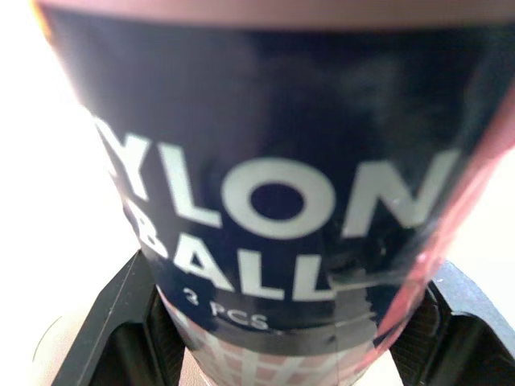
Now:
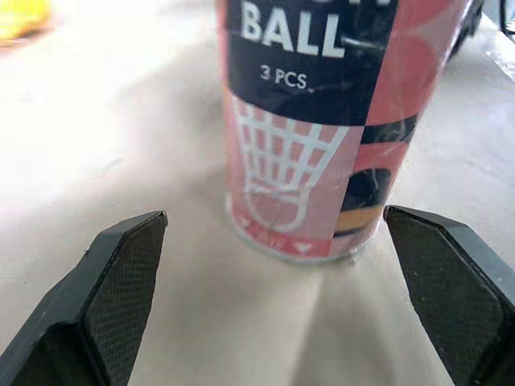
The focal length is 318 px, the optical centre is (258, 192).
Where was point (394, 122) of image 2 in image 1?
moved
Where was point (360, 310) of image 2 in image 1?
out of view
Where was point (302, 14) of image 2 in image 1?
moved
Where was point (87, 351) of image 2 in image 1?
on the gripper
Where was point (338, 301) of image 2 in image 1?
out of view
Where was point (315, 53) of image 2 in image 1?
moved
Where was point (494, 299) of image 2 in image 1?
on the gripper
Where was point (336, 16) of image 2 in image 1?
moved
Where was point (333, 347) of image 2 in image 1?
out of view
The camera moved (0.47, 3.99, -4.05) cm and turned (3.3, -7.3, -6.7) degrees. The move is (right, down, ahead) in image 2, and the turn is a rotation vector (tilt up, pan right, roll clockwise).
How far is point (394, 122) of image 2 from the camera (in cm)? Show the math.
In image 1: it moved, so can't triangulate
Depth by eye ≈ 8.0 cm
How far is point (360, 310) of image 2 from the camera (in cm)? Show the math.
In image 1: out of view, so can't triangulate
Depth by eye ≈ 10.4 cm
